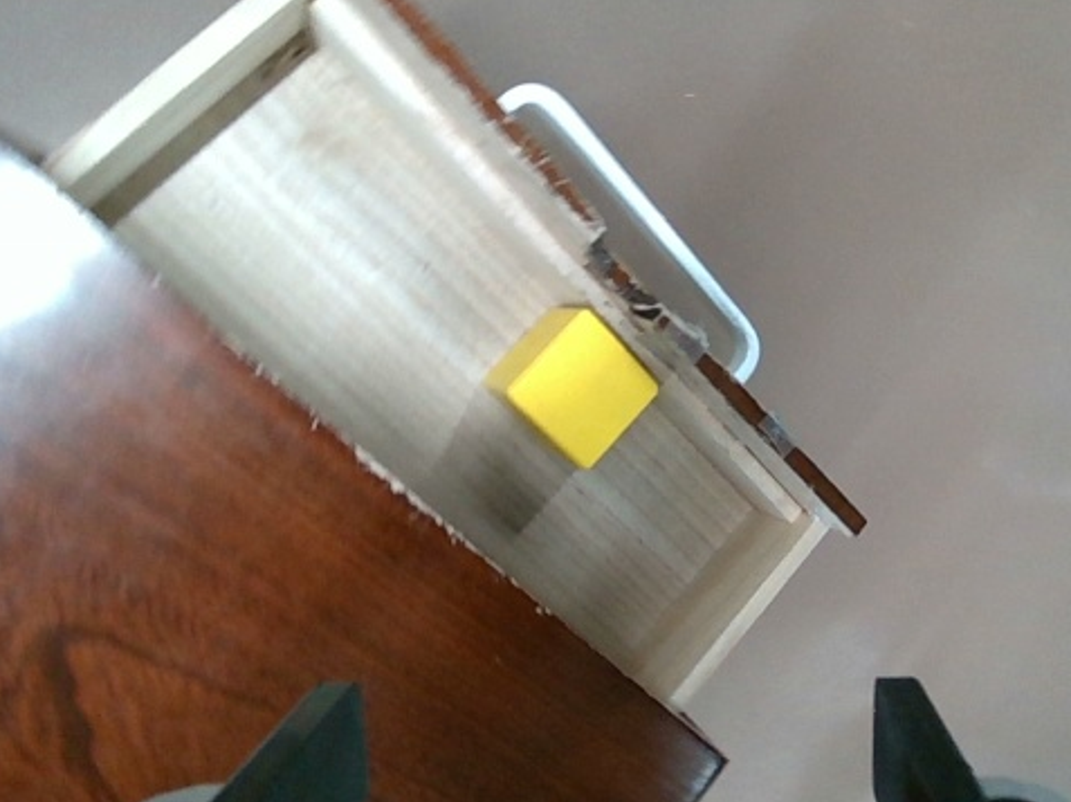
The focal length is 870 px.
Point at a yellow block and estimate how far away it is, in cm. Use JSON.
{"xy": [571, 376], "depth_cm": 36.6}
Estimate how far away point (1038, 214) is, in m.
0.664
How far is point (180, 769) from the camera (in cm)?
28.2
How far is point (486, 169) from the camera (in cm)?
35.2
